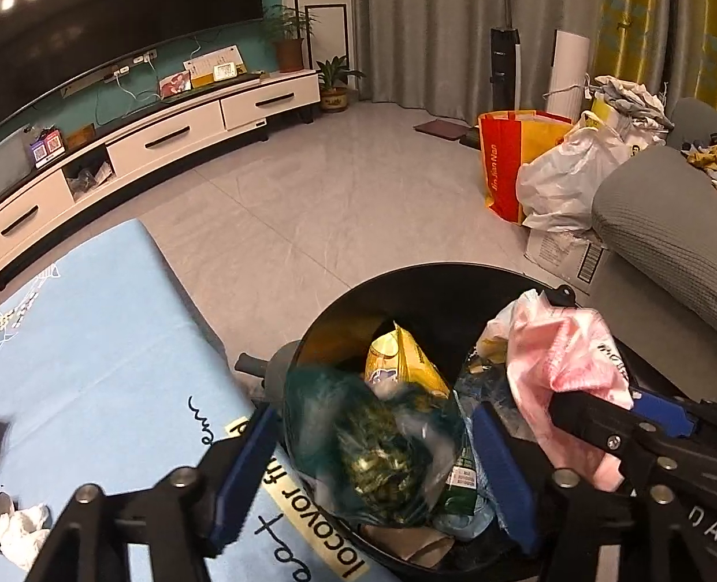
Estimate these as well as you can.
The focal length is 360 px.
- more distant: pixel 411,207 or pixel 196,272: pixel 411,207
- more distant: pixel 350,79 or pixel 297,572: pixel 350,79
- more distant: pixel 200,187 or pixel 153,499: pixel 200,187
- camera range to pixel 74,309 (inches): 10.5
